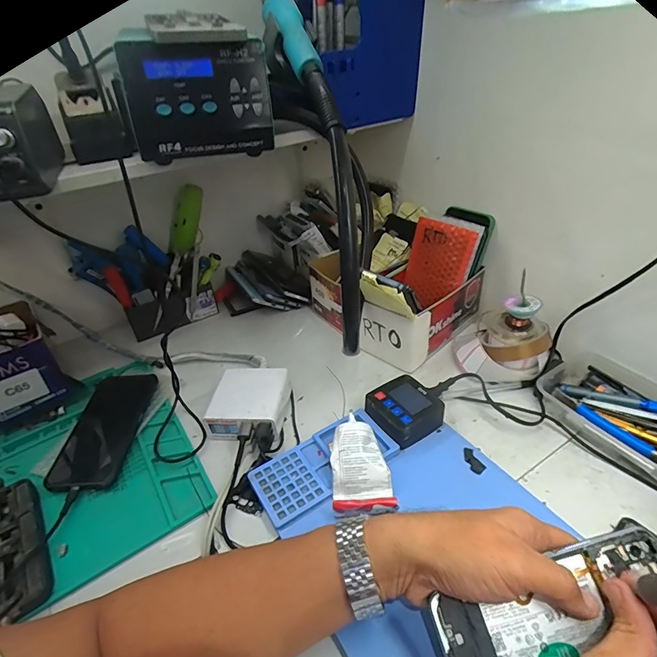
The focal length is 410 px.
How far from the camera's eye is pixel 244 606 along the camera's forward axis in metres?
0.28

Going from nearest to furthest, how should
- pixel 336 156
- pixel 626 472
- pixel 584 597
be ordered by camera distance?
pixel 584 597 → pixel 336 156 → pixel 626 472

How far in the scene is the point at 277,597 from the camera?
0.28 metres

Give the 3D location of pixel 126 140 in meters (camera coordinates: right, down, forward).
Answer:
(-0.232, -0.217, 0.468)

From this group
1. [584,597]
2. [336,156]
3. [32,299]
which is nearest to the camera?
[584,597]

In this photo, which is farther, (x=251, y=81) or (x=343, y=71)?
(x=343, y=71)

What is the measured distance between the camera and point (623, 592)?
0.25 meters

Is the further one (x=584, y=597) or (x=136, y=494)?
(x=136, y=494)

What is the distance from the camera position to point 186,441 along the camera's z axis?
48.4cm

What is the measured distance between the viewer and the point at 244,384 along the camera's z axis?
50.4 cm

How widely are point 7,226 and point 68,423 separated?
0.28 m

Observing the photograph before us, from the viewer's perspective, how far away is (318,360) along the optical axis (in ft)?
1.96

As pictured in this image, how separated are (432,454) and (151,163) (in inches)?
17.34

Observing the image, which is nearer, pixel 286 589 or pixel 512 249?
pixel 286 589

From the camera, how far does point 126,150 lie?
47.8cm

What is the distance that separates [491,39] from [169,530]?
0.71 meters

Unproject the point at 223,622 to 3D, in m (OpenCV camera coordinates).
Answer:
(-0.073, 0.202, 0.280)

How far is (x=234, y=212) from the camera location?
736mm

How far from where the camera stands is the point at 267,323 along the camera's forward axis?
712 millimetres

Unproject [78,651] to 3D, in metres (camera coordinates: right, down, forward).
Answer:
(-0.163, 0.211, 0.266)

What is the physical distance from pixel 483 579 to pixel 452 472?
0.17 m

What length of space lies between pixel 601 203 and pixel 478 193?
0.533ft

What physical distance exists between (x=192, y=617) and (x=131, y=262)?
1.738ft
